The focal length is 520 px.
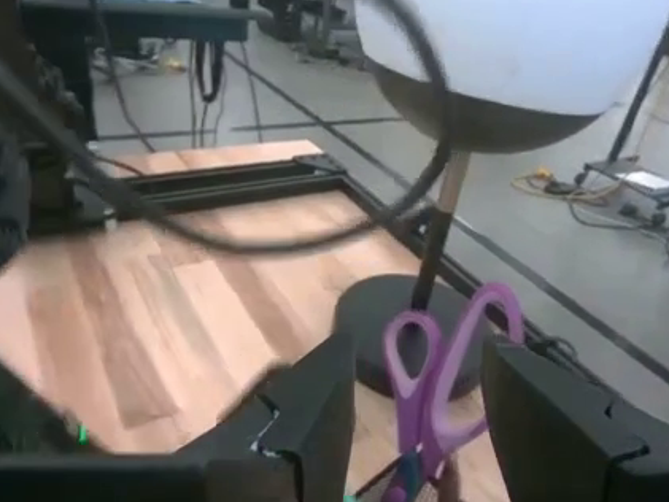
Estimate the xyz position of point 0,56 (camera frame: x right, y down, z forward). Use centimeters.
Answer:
(-26.2, -15.3, 42.5)

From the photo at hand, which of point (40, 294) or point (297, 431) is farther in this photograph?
point (40, 294)

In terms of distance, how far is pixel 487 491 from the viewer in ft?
1.19

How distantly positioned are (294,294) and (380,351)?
130 mm

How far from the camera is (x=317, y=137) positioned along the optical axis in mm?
3268

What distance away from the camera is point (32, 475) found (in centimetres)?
3.6

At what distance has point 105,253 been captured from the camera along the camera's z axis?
1.807ft

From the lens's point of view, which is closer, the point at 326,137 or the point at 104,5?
the point at 104,5

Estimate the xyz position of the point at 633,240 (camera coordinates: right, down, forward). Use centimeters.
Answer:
(160.3, -5.6, 264.4)

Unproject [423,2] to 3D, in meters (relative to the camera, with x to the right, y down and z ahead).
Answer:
(0.049, -0.136, 0.281)

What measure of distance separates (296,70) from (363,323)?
433.4 cm

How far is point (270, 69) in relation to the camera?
4.41 m

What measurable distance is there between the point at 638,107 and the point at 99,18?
321.2 centimetres

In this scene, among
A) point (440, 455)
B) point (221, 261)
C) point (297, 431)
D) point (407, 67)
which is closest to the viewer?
point (297, 431)

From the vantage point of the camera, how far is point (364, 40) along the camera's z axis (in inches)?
13.17

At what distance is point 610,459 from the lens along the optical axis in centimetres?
5.6

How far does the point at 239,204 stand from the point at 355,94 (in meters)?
3.68

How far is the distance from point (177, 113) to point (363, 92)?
5.399ft

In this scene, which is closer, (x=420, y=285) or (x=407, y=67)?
(x=407, y=67)

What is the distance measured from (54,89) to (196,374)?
28.9cm

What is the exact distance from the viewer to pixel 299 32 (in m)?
5.08

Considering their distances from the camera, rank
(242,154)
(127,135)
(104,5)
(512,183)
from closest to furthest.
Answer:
(242,154) → (104,5) → (127,135) → (512,183)

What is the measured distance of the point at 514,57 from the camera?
0.886ft
